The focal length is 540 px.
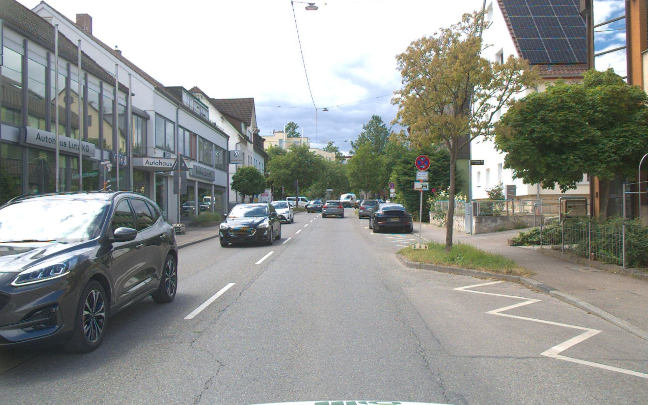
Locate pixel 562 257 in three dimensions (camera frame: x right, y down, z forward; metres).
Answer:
(5.65, 1.35, 13.24)

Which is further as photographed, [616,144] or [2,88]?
[2,88]

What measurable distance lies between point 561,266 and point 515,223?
436 inches

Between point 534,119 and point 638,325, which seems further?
point 534,119

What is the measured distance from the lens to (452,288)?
9.34 meters

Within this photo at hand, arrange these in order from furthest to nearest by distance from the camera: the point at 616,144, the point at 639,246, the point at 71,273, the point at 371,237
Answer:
1. the point at 371,237
2. the point at 616,144
3. the point at 639,246
4. the point at 71,273

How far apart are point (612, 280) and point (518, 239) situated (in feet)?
27.2

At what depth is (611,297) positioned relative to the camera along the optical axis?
8.04 metres

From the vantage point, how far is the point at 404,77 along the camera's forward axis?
1286 centimetres

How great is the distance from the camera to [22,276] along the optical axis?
16.7 feet

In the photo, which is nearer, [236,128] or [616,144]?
[616,144]

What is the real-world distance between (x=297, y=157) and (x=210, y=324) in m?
73.0

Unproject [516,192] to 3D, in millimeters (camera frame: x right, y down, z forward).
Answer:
(8634, -296, 25152)

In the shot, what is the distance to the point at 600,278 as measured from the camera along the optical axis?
9.77 metres

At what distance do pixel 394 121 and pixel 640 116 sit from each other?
6034 millimetres

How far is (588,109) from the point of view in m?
13.1

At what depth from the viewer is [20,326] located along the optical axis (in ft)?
16.6

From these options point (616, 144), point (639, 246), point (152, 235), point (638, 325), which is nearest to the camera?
point (638, 325)

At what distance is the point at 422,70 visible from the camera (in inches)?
497

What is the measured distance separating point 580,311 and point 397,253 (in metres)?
7.87

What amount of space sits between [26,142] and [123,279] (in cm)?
1361

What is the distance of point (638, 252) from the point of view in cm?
1088

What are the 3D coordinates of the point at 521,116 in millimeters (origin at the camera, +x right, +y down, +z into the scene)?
(4740, -1940, 13439)
